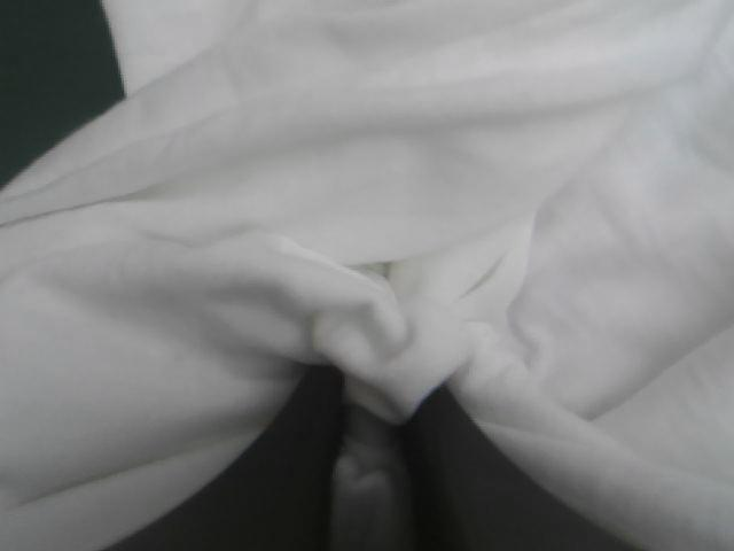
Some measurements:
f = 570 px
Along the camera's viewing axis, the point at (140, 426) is 0.10 metres out.
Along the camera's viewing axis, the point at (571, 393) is 0.11 metres out.
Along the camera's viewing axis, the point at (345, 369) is 0.10 metres out.
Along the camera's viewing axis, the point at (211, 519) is 0.06 metres out.
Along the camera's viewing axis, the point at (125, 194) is 0.11 metres out.
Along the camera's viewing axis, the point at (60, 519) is 0.11 metres out.
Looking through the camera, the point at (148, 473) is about 0.11 metres away.
